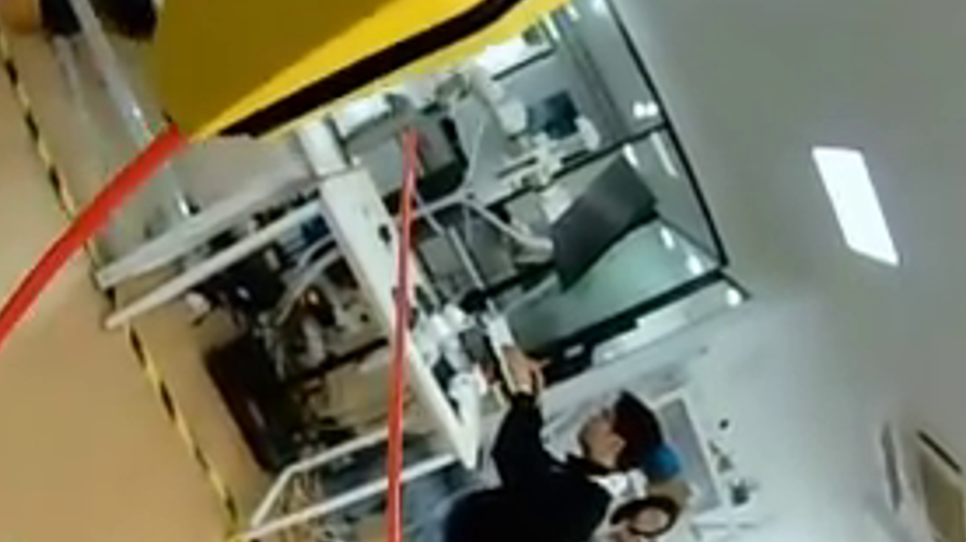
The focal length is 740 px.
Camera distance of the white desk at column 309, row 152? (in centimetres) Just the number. 176.2
